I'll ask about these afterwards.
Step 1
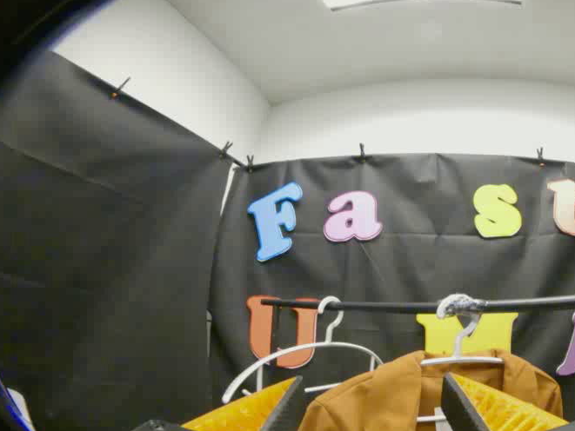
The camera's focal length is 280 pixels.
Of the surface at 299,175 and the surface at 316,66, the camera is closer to the surface at 299,175.
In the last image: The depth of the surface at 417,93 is 68 inches.
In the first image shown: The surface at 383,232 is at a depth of 35 inches.
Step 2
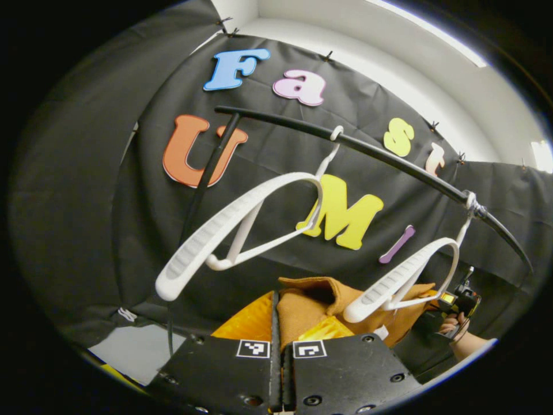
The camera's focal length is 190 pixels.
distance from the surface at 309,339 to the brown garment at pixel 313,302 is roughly 2 inches
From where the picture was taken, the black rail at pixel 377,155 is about 7 inches away.
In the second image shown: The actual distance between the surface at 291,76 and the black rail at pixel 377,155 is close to 26 inches.
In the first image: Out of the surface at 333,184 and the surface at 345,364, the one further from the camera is the surface at 333,184.
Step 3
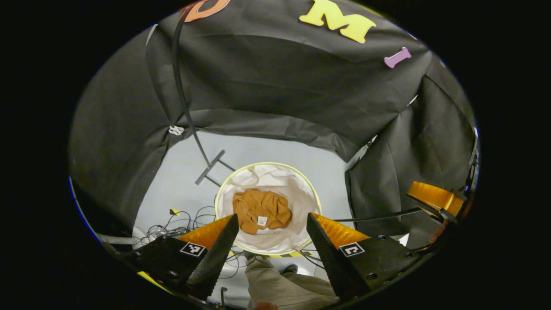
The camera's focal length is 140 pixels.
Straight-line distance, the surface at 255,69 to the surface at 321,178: 38 inches.
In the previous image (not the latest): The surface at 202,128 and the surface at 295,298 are 25 inches apart.
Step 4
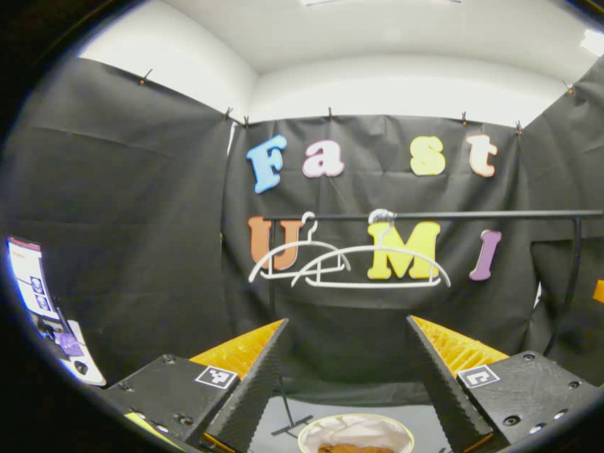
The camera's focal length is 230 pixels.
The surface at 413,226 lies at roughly 34 inches from the camera.
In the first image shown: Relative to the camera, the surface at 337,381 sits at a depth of 27 inches.
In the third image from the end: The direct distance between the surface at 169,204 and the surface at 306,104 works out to 26 inches.
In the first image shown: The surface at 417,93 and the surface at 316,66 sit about 35 inches from each other.
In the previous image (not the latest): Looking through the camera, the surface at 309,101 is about 25 inches away.
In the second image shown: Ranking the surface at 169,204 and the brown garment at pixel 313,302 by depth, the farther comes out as the surface at 169,204.
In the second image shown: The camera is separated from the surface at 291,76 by 23 inches.
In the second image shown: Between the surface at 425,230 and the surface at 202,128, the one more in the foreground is the surface at 202,128.
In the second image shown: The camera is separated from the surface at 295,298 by 5 inches.
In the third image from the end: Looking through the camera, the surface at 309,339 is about 3 inches away.
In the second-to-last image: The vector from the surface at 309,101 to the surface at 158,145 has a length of 43 inches.
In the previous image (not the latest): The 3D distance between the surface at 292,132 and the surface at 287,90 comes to 15 inches.
